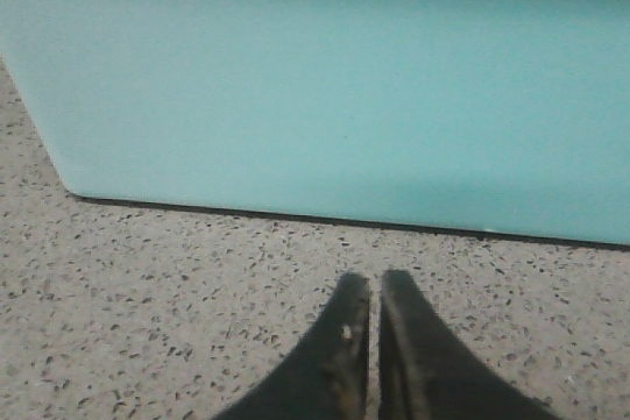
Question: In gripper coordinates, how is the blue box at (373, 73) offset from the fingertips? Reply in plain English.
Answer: 1 millimetre to the right, 42 millimetres up and 69 millimetres forward in the gripper frame.

